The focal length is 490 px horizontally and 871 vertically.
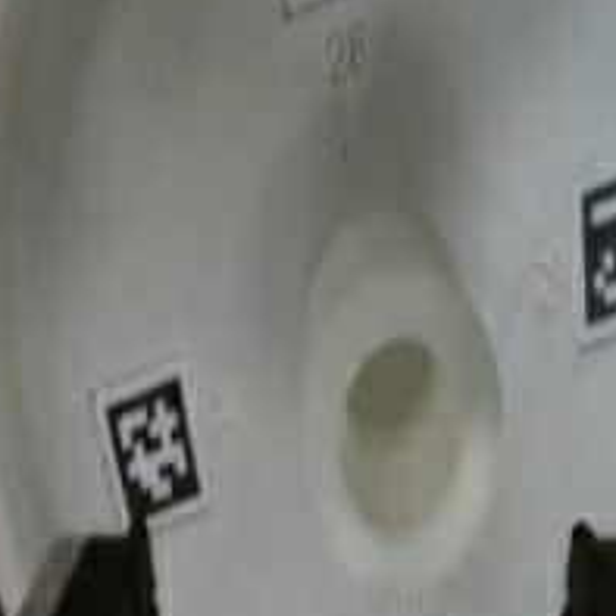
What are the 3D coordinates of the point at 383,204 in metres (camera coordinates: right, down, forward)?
(0.019, -0.015, 0.123)

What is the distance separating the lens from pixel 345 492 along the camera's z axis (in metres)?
0.11

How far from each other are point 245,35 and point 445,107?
49 millimetres

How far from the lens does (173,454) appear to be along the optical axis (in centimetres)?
13.4

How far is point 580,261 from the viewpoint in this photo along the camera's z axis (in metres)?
0.12

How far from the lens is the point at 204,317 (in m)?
0.13

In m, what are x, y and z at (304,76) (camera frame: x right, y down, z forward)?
(-0.001, -0.031, 0.118)

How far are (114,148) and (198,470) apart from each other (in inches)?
2.03

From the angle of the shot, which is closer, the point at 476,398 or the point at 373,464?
the point at 476,398

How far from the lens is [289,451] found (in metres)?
0.14

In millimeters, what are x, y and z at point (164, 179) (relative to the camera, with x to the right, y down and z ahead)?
(-35, -18, 122)

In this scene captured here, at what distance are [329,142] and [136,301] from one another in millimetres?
54

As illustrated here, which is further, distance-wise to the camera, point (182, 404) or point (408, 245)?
point (182, 404)

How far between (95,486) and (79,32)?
0.07 meters

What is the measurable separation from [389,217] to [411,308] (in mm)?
26

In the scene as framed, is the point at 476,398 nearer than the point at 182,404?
Yes

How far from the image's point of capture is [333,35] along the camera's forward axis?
0.12 meters

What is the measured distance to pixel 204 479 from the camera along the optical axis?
0.14 metres

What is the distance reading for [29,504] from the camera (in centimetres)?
13.0

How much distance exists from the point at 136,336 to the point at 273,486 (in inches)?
1.68

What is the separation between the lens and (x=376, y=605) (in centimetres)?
14.3
